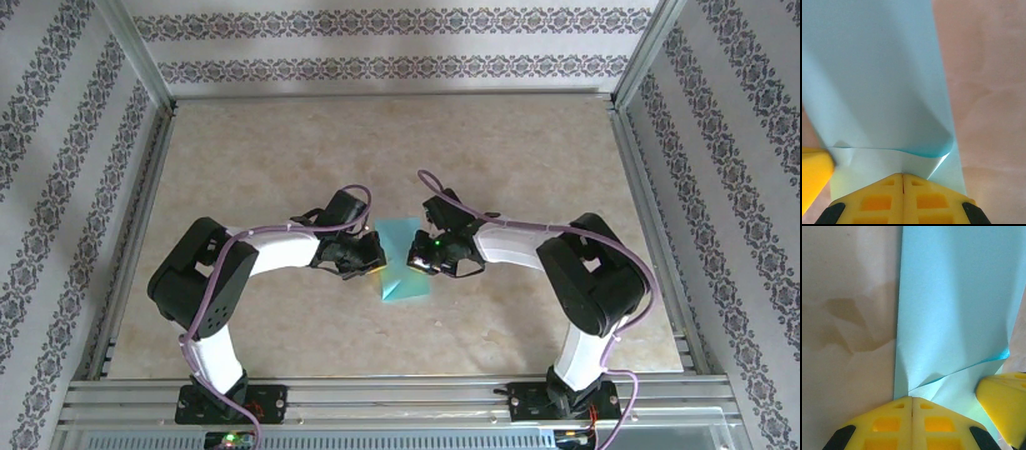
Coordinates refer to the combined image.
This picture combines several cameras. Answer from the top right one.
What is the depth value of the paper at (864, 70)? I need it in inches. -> 3.3 in
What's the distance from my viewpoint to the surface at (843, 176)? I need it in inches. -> 4.8 in
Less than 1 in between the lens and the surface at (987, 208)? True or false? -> false
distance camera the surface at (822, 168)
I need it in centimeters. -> 11.1 cm
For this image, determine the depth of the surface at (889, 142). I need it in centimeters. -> 8.9 cm
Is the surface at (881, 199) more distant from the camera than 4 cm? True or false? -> true
